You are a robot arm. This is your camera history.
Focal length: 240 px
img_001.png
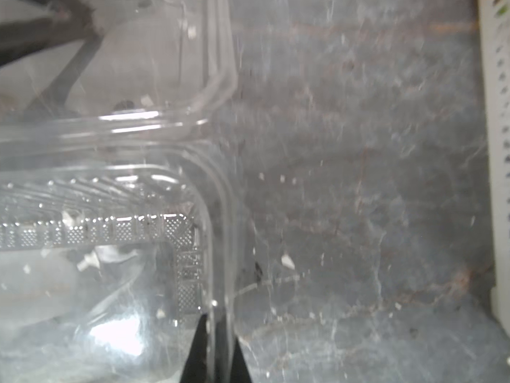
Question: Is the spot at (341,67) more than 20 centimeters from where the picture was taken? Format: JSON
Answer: {"answer": false}

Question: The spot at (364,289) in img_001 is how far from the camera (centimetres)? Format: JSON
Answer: {"answer_cm": 16.0}

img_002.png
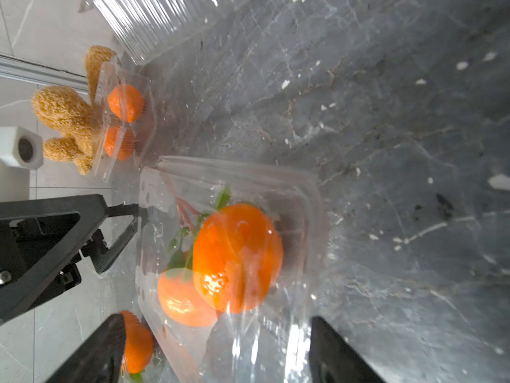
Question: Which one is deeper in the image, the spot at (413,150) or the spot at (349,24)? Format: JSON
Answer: {"answer": "spot at (349,24)"}

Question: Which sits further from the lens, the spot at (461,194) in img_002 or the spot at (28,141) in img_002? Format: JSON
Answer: {"answer": "spot at (28,141) in img_002"}

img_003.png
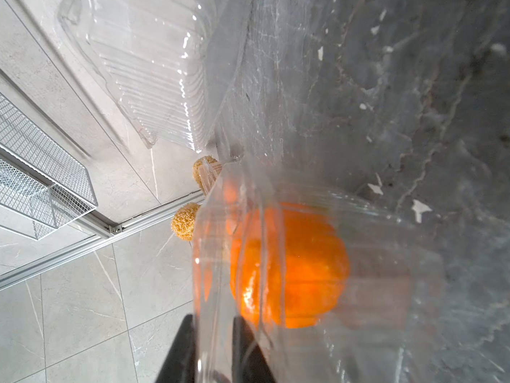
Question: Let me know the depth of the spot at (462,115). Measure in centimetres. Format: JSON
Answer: {"answer_cm": 9.2}

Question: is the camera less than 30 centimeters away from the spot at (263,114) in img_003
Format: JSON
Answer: {"answer": true}

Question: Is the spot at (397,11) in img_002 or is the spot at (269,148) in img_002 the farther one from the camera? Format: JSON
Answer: {"answer": "spot at (269,148) in img_002"}

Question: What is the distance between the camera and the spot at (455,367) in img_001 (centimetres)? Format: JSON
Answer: {"answer_cm": 17.1}

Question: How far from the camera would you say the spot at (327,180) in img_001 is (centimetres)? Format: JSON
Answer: {"answer_cm": 16.0}

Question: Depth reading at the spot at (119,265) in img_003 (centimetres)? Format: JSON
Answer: {"answer_cm": 73.5}

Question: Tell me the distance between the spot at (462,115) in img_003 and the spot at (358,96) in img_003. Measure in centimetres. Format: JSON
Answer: {"answer_cm": 4.5}

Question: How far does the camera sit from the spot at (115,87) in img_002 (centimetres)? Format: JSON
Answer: {"answer_cm": 33.3}

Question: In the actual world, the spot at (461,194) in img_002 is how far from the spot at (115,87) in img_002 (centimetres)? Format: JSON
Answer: {"answer_cm": 39.4}

